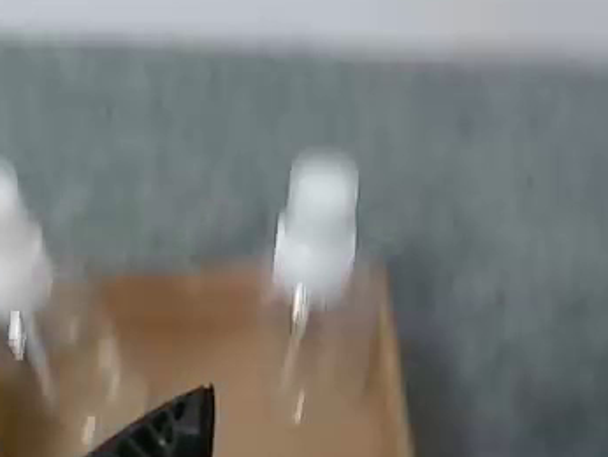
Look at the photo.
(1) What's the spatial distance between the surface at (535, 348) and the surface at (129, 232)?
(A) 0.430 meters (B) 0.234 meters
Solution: B
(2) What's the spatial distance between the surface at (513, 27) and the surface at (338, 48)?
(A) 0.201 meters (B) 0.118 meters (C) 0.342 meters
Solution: B
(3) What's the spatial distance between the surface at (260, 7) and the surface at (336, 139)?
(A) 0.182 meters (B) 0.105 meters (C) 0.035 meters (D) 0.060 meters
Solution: B
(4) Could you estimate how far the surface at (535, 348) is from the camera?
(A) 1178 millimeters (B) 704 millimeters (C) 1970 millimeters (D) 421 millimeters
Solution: D
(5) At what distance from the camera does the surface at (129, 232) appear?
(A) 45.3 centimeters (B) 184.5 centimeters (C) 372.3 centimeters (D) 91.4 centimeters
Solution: A
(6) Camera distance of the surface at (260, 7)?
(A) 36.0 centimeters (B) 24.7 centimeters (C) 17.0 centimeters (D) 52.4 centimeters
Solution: D
